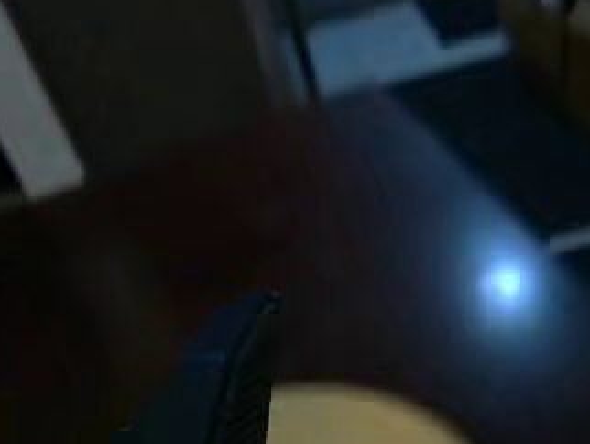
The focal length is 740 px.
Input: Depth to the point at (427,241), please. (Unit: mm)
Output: Looks like 465 millimeters.
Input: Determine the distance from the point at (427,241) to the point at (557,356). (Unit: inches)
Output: The distance is about 5.3 inches.
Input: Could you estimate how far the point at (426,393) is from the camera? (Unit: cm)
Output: 35.6 centimeters.
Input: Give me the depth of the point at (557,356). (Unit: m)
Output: I'd say 0.347 meters.
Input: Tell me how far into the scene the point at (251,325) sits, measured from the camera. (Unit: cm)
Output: The depth is 9.6 centimeters.
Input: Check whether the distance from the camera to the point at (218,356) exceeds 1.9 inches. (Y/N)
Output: Y
